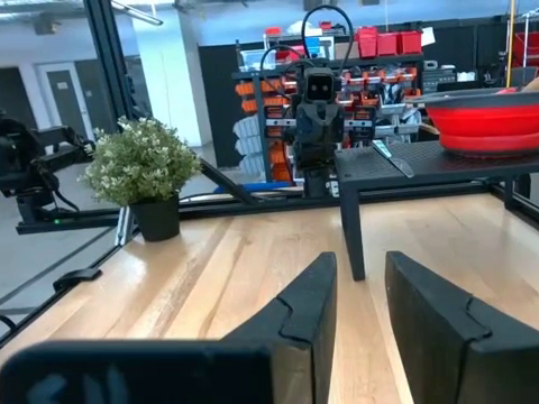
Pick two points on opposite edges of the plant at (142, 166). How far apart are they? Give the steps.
Physical size ≈ 15.1 cm
Edge pixels: (131, 204), (156, 120)
Size in the image = √((156 − 131)² + (204 − 120)²) = 88 px
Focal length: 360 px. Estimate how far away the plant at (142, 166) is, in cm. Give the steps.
Distance from the camera = focal length × physical size / size in the image = 360 × 15.1 / 88 = 61.8 cm
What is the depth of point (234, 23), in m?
4.712
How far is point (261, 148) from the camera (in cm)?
285.5
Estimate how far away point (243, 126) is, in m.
2.859
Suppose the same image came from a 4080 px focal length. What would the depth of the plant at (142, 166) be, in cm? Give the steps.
Distance from the camera = focal length × physical size / size in the image = 4080 × 15.1 / 88 = 700.1 cm
